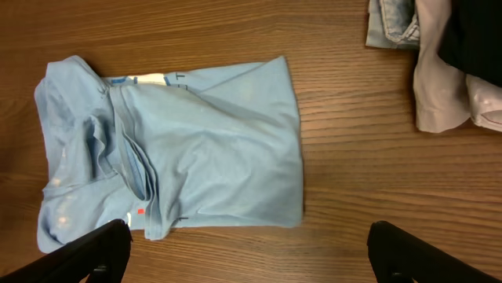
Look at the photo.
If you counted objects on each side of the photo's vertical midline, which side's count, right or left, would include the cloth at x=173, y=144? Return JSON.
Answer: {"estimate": "left"}
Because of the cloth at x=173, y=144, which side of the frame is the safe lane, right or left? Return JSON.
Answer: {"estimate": "right"}
